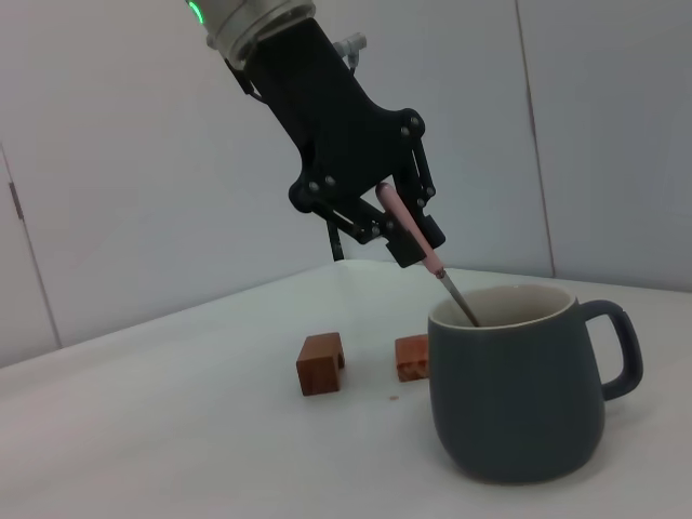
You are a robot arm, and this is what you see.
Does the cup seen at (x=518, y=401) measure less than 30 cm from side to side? Yes.
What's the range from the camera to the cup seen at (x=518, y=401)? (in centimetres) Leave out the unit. 33.3
